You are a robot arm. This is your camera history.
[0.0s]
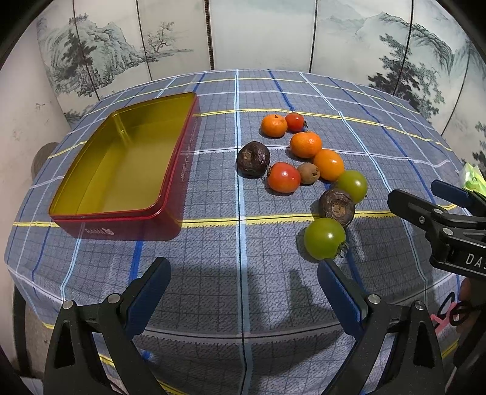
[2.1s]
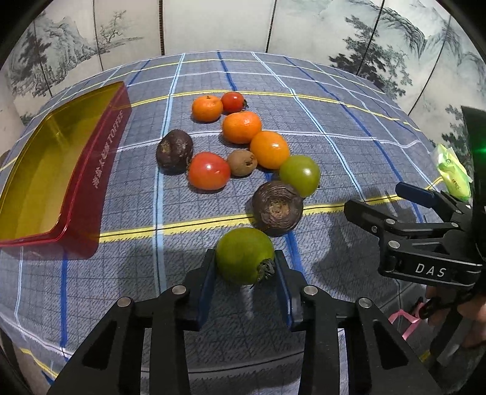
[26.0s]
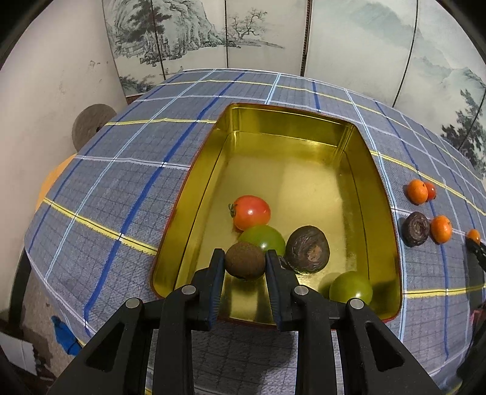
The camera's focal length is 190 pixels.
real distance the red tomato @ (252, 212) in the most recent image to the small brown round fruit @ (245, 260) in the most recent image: 55 millimeters
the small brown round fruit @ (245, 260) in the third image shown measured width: 25 millimeters
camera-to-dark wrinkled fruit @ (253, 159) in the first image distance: 200 millimeters
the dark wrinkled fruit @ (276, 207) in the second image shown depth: 133 millimeters
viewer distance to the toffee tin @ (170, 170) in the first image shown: 157 millimeters
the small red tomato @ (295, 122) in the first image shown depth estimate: 250 millimeters
